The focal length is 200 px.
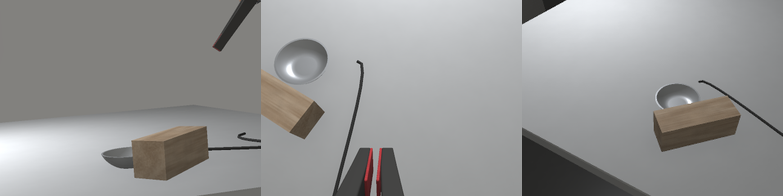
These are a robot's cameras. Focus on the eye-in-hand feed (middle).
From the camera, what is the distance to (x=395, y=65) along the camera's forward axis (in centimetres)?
37.1

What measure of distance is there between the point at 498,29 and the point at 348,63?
1.006 ft

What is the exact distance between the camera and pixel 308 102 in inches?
11.15

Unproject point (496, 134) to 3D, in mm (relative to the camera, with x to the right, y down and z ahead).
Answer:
(172, 59, 329)

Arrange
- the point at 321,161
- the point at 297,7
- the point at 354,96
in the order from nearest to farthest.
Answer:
the point at 321,161 → the point at 354,96 → the point at 297,7

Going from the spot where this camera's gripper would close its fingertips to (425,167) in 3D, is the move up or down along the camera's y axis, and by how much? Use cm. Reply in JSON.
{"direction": "down", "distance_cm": 6.6}

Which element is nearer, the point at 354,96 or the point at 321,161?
the point at 321,161

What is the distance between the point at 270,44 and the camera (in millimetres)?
380

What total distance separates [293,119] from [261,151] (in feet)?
0.303

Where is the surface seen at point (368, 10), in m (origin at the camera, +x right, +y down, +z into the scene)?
(-0.047, -0.179, 0.415)

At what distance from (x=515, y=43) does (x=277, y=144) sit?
1.525 ft

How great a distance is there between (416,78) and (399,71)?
0.106ft

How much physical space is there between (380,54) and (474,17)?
21.4cm

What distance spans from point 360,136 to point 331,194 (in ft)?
0.304

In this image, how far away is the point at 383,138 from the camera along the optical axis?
32.2cm

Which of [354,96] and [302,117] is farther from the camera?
[354,96]

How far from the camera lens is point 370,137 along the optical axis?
32.2cm

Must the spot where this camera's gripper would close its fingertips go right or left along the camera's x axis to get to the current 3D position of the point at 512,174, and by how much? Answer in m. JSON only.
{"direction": "right", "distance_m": 0.194}

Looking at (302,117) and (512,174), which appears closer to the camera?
(302,117)

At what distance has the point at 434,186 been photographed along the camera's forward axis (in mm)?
298

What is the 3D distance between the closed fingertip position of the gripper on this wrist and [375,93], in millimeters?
224

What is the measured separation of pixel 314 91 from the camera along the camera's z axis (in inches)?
13.69

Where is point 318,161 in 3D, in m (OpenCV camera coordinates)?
(-0.111, 0.097, 0.306)

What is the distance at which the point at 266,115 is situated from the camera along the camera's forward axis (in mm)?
275

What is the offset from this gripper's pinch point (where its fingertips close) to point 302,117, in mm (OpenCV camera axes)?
(-113, -14, 148)

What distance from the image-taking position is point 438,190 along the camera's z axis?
296 millimetres

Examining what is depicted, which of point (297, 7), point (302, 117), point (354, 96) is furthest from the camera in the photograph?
point (297, 7)
